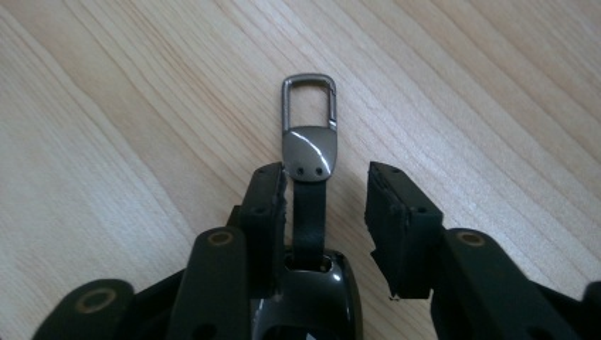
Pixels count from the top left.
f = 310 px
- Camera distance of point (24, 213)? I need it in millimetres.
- 127 millimetres.
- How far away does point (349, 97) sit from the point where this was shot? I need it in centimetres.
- 12.4 centimetres.
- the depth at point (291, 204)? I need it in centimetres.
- 10.4 centimetres.
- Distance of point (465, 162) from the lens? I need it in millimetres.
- 119 millimetres.
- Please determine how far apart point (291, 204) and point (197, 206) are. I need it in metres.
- 0.043 metres.
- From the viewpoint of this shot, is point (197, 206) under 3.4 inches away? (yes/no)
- No.
